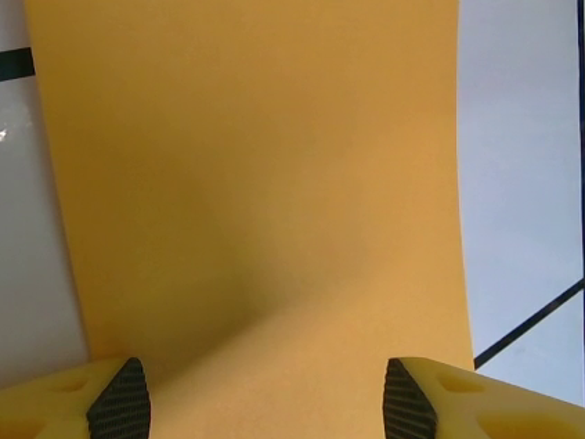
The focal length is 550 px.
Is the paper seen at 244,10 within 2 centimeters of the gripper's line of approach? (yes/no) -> No
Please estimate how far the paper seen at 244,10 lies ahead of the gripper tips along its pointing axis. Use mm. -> 32
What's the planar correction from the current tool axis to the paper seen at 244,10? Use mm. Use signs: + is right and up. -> -3, 57
